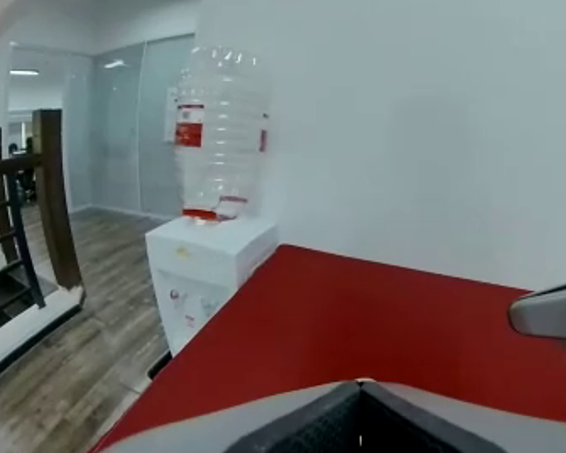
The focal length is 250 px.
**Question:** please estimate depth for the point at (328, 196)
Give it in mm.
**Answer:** ~815 mm

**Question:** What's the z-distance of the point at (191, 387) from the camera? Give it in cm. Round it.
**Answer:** ~36 cm

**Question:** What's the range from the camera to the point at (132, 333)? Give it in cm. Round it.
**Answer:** ~153 cm

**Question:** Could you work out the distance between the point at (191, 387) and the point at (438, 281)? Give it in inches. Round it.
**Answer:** ~28 in

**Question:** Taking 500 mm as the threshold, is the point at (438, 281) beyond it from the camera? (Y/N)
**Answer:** Y

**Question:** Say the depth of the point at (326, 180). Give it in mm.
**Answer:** ~803 mm

